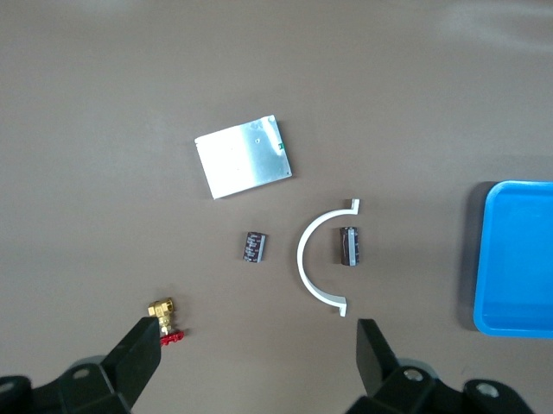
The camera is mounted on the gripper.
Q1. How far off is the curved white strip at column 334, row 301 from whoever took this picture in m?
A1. 0.564 meters

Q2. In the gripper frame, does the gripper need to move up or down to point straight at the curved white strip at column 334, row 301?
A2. down

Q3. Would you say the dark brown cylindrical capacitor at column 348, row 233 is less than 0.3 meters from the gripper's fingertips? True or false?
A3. false

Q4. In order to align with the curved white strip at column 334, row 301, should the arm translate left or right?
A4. right

